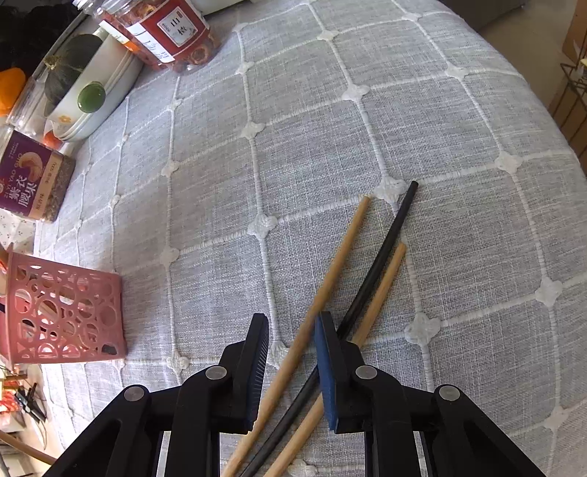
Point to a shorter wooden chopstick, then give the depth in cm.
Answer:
(382,290), 12.1 cm

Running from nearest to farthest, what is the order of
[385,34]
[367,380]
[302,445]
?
1. [367,380]
2. [302,445]
3. [385,34]

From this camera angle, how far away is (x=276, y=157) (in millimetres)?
158

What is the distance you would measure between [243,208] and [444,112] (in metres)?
0.14

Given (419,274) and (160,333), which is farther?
(160,333)

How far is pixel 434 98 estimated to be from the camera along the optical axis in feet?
0.43

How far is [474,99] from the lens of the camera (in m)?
0.12

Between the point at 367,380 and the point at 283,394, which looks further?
the point at 283,394

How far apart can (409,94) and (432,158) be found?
1.88 inches

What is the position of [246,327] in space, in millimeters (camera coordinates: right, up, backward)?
(-27, -44, -144)

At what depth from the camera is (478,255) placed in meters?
0.11

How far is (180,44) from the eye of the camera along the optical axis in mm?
176

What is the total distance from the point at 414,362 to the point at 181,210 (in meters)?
0.17

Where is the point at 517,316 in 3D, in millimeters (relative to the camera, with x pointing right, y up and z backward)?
(108, -34, -95)

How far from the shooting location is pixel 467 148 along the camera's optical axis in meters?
0.12

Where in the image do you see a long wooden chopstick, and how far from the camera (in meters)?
(330,279), 0.129 meters

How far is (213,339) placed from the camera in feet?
0.49

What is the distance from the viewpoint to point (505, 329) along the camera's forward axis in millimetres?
97

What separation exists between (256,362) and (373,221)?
8.6 centimetres
